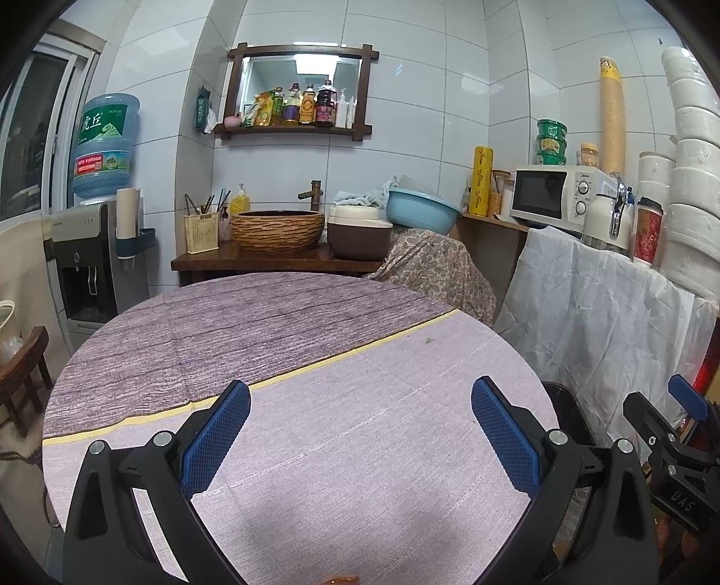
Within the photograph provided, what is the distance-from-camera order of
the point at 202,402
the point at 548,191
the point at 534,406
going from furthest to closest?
the point at 548,191, the point at 534,406, the point at 202,402

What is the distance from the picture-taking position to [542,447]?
2.38 inches

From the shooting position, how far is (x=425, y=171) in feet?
4.350

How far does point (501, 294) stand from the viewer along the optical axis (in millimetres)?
1233

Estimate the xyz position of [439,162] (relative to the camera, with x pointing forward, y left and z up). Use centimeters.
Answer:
(131.4, -42.5, 75.0)

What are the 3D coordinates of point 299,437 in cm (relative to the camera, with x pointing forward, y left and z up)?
(25.0, 6.2, -13.7)

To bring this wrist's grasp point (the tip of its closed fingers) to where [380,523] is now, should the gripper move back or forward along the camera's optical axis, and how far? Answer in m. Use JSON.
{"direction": "forward", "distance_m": 0.038}

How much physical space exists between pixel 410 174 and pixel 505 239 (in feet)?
1.929

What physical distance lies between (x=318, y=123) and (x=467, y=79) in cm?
94.1

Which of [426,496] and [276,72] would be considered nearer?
[426,496]

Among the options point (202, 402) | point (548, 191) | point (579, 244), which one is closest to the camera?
point (202, 402)

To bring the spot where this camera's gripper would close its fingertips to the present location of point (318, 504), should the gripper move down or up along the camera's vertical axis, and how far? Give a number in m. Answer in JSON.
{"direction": "down", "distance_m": 0.132}

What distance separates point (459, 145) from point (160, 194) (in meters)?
1.478

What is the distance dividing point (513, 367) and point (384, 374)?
0.725 feet

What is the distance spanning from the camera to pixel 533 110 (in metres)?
0.900

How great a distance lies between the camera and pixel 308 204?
1.296 metres

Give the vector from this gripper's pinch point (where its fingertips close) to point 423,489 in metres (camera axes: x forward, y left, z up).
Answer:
(0.072, -0.056, -0.133)

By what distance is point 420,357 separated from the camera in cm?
41.3

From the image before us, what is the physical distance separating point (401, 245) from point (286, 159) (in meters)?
0.742

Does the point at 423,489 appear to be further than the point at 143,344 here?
No

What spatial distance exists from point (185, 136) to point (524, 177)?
1.409m

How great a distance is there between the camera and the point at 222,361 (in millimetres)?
347

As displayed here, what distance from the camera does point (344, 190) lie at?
4.275 feet

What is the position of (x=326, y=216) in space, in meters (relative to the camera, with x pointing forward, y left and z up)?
(1.311, 0.170, 0.422)

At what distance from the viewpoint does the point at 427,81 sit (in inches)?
44.04

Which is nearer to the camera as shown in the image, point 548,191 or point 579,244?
point 579,244

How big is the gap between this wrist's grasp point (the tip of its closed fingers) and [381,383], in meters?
0.230
